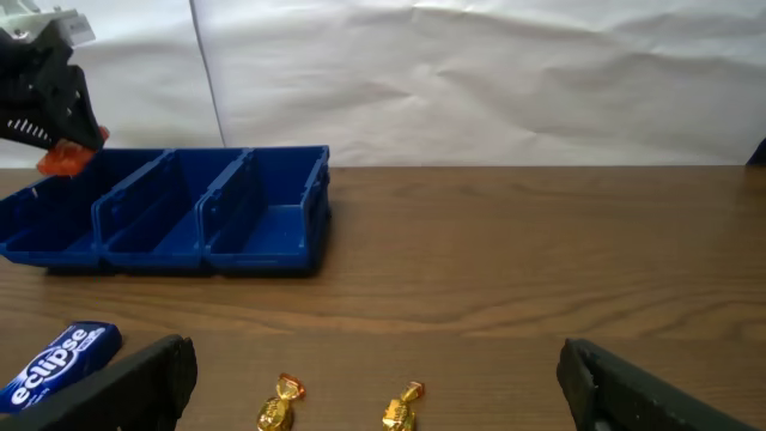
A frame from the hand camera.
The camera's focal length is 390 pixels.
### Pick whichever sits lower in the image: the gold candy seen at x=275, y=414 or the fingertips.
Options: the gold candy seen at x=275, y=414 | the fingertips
the gold candy seen at x=275, y=414

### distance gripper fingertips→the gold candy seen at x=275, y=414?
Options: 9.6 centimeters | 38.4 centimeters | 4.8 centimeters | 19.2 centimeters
19.2 centimeters

